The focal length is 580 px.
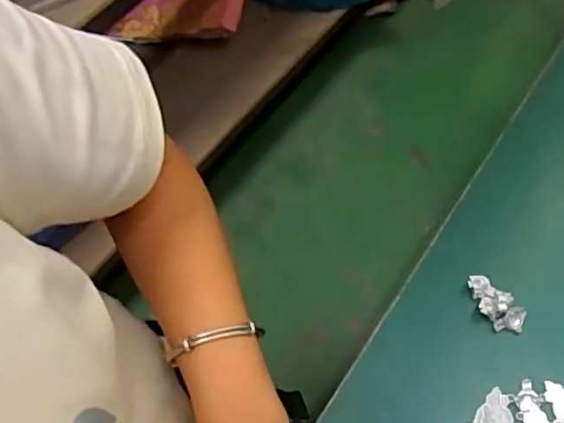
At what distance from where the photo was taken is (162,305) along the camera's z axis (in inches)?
14.41

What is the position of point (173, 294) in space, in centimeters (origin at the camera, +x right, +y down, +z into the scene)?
(-6.2, 5.0, 36.2)

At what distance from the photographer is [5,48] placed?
0.833 feet

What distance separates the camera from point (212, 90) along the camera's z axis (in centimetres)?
126.5

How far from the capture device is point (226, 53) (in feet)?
4.10

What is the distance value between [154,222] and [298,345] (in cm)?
88.3

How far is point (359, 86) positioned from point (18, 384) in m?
1.28

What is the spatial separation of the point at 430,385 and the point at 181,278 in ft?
0.58

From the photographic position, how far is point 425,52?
142.3cm

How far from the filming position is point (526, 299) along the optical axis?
395mm

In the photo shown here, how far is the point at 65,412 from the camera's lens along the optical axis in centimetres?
23.3

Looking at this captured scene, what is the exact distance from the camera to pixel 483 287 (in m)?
0.40

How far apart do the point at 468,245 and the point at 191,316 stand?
205 mm

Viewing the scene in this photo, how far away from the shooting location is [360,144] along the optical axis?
134.8 cm

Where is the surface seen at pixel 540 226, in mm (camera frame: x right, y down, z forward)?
(200, 11, 421)

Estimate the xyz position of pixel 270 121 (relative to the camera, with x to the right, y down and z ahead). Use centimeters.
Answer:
(-1.7, -21.1, 138.3)
